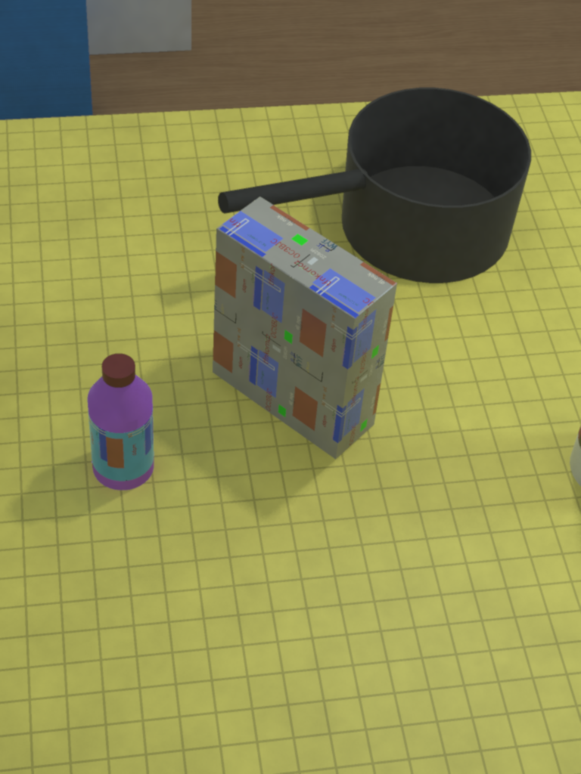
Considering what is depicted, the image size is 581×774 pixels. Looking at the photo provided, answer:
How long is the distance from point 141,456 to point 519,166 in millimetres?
560

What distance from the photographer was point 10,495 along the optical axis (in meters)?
1.370

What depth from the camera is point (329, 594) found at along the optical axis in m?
1.319

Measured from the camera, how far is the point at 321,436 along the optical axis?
141.3 cm

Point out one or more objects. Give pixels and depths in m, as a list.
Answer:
- bottle (121, 425): 1.307 m

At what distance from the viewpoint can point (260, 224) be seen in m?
1.336

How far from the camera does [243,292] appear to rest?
53.54 inches

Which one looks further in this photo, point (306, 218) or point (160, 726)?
point (306, 218)

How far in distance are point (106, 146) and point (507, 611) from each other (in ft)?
2.461

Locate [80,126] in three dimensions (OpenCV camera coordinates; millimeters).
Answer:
(-251, -312, 1725)

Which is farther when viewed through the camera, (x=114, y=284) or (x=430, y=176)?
(x=430, y=176)

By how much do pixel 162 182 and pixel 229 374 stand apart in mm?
316

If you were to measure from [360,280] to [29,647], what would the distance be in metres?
0.437

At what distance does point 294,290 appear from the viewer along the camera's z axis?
1.303 meters

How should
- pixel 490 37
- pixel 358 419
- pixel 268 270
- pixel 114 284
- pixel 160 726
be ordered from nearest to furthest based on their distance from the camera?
pixel 160 726 < pixel 268 270 < pixel 358 419 < pixel 114 284 < pixel 490 37

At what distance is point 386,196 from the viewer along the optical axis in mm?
1515

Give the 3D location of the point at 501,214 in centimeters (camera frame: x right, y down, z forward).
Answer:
(22.6, -18.5, 154.1)

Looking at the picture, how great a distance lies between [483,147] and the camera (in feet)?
5.438
